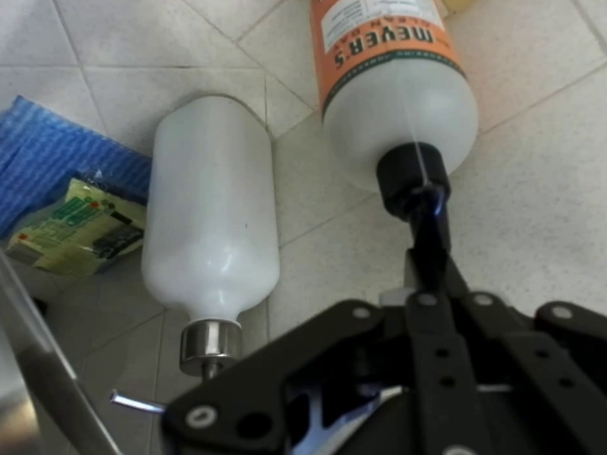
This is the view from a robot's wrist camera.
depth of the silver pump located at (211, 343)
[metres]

0.241 metres

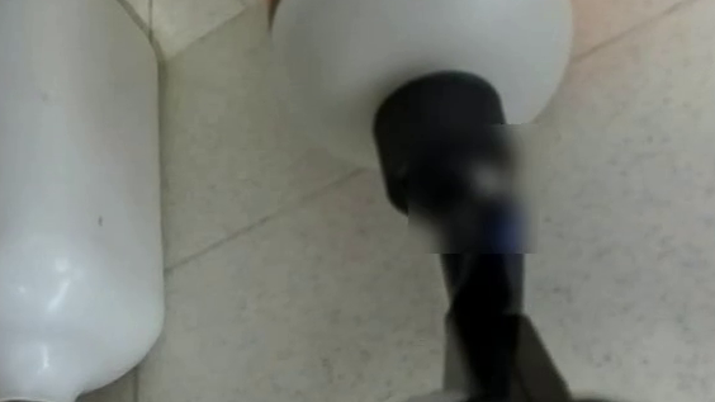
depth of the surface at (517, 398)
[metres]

0.135 metres

